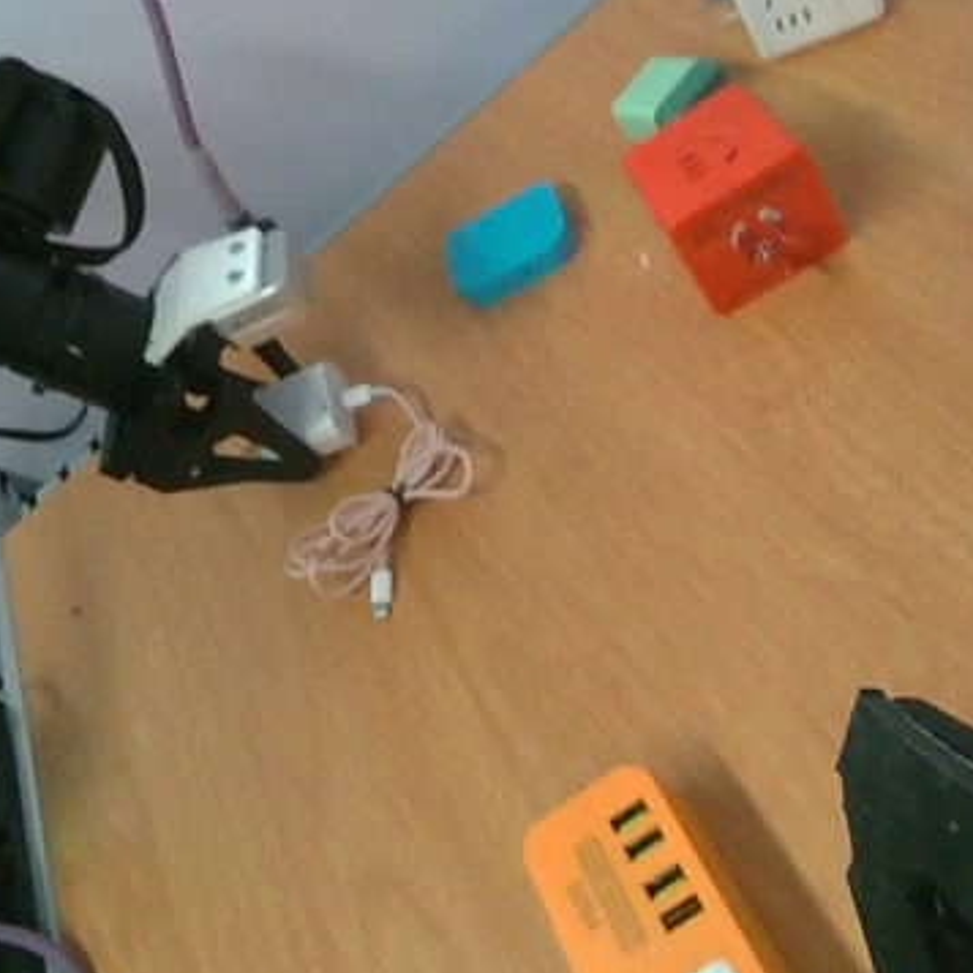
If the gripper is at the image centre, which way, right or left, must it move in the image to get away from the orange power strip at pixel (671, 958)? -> left
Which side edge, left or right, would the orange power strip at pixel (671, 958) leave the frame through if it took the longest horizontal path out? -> left
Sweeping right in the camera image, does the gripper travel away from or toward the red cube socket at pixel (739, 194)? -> toward
